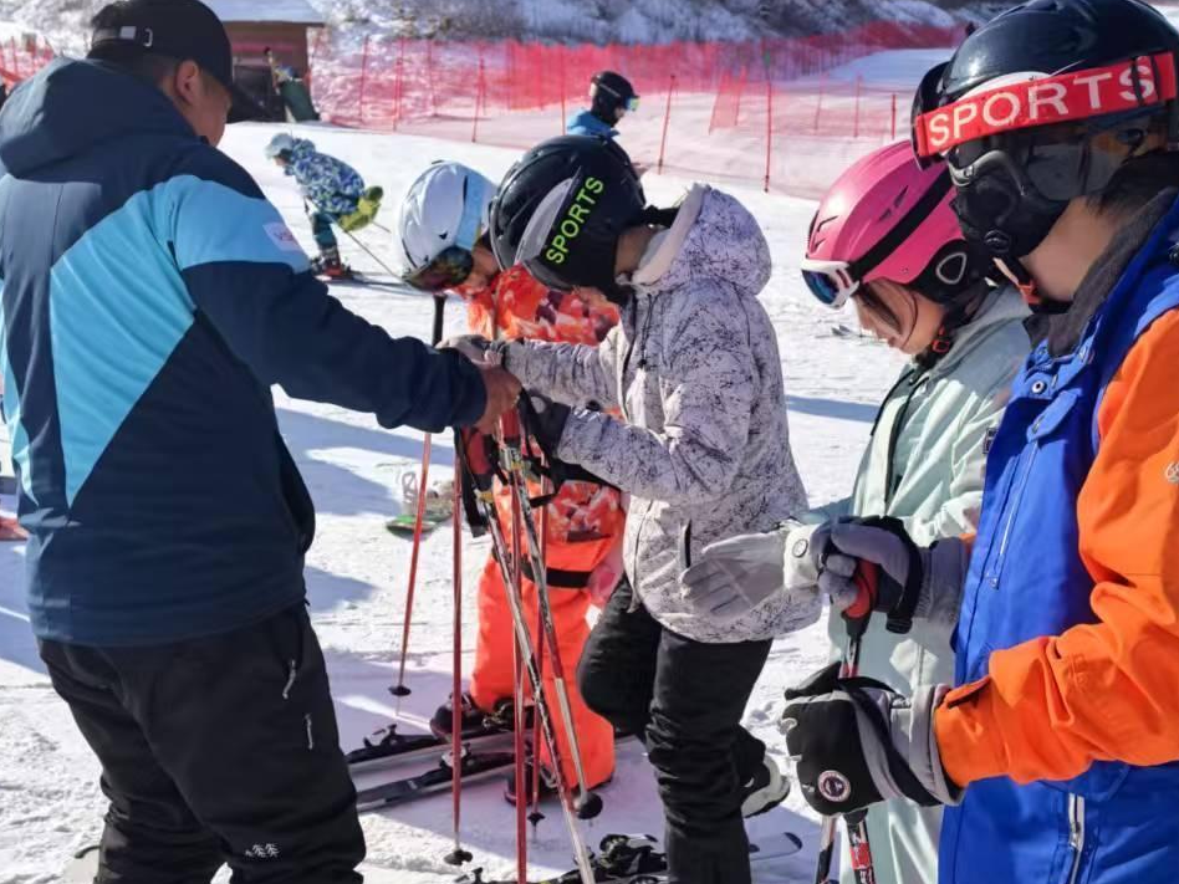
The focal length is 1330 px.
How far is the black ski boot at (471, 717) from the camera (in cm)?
459.8
